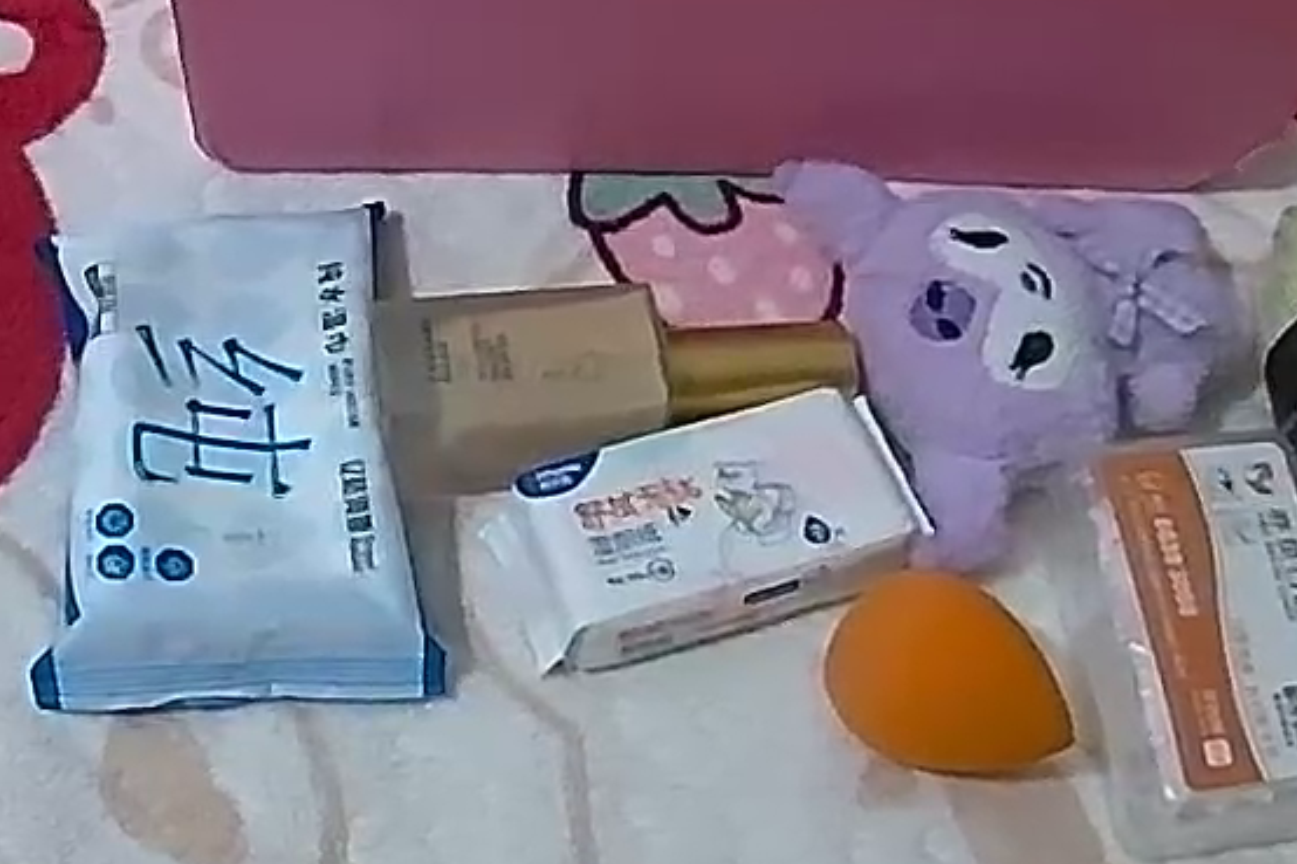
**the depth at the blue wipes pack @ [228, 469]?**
33.4 centimetres

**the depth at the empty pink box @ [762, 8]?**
35.0 centimetres

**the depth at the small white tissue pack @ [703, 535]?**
33.4 centimetres

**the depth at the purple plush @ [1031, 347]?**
34.3 centimetres

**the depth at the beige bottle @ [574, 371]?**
34.9 centimetres

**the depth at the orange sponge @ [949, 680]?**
31.8 centimetres

